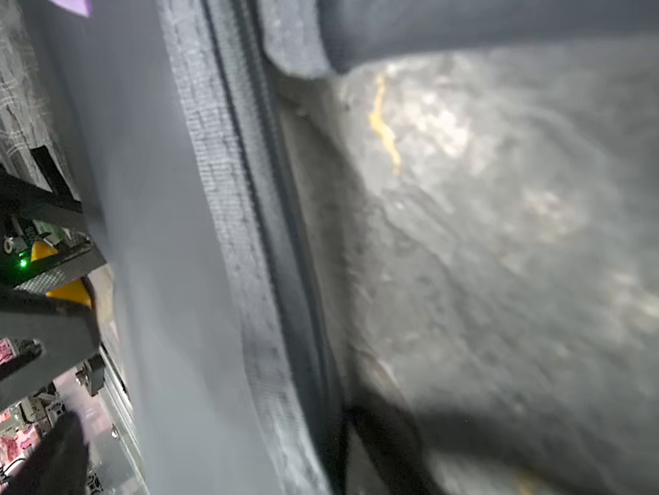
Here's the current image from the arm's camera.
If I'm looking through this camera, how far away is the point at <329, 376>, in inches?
3.3 in
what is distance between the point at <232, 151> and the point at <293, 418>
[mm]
47 mm
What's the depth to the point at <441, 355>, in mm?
71 mm
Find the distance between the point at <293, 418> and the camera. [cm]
8.6 cm
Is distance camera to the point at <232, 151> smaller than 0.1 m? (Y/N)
Y
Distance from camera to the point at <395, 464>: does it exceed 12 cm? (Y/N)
N
